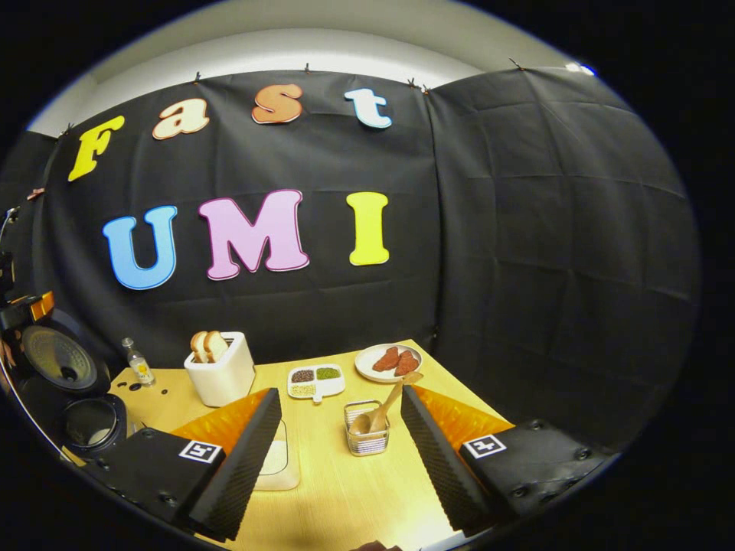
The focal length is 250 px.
The wooden spoon located at (388,399) or the white toaster located at (221,369): which one is farther away from the camera?
Answer: The white toaster
Please tell me whether the pale shallow dish located at (276,463) or the spot at (452,317) is farther from the camera.
Answer: The spot at (452,317)
Guess how far the spot at (457,297) is from the lens.
Answer: ~1060 mm
Is the spot at (446,141) in front of the spot at (404,367), as seen from the camera? Write 1 for yes and 0 for no.
Answer: 0
What's the camera's distance to the spot at (427,247)?
Answer: ~1063 mm
is the camera less than 2000 mm away from the spot at (326,197)
Write 1 for yes and 0 for no.
Answer: 1
Estimate the distance from the camera to the spot at (304,389).
Answer: ~561 mm
